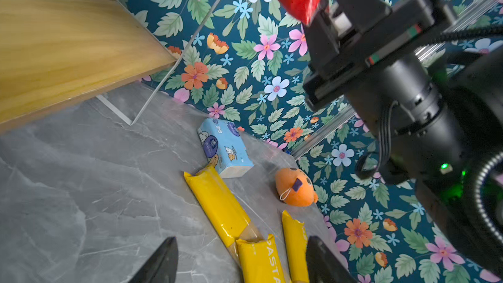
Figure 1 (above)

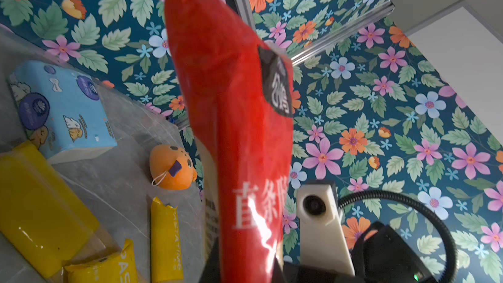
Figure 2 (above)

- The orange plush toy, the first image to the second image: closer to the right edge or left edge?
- Left edge
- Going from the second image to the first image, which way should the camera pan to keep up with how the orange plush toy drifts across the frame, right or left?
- Right
